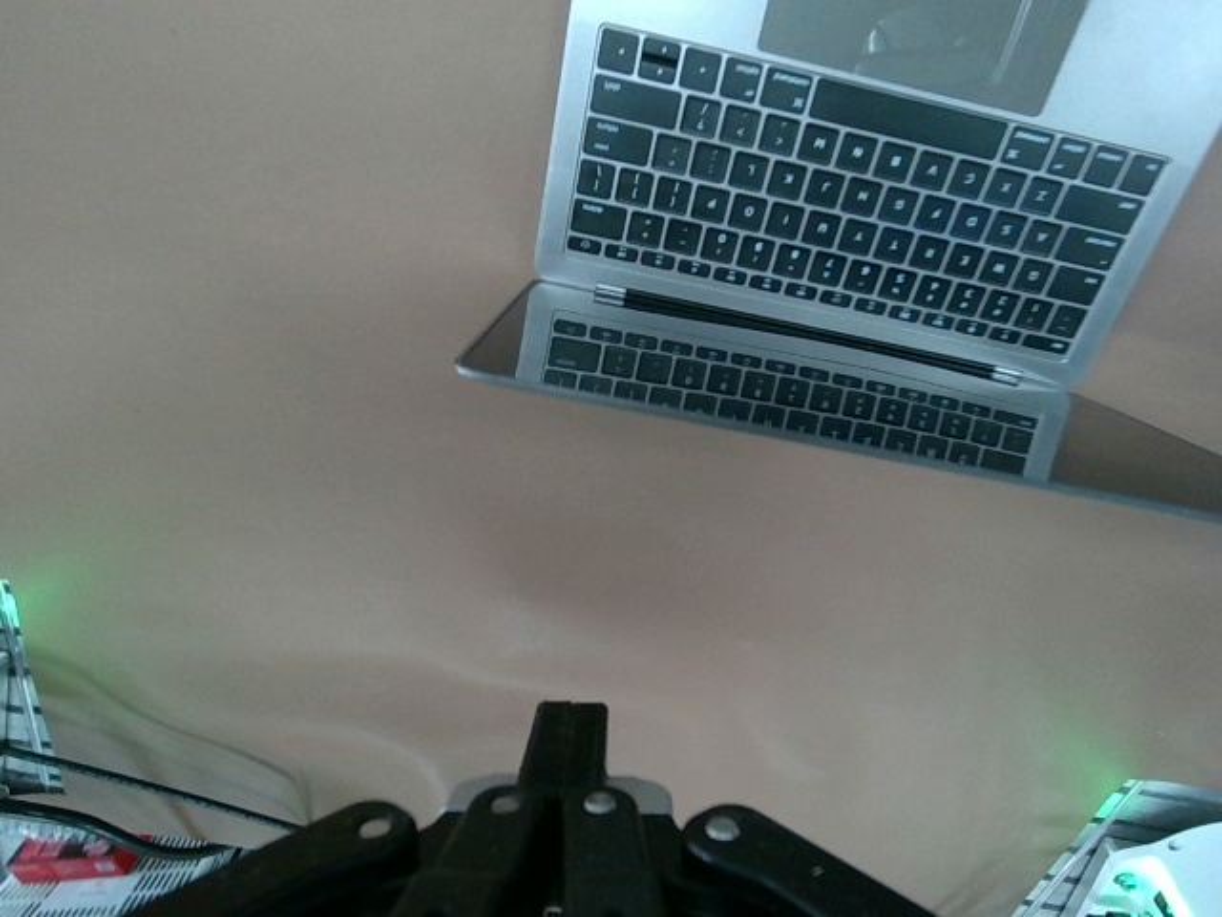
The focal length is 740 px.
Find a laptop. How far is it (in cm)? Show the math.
Pixel: (863, 228)
Endpoints: (537, 257), (1148, 257)
Size in pixels = 1148 - 537 = 611 px
Real size ≈ 30.8 cm
Depth = focal length * real size / size in pixels = 740 * 30.8 / 611 = 37.3 cm
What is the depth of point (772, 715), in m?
0.531
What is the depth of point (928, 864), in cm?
61.4
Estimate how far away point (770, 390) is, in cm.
26.1
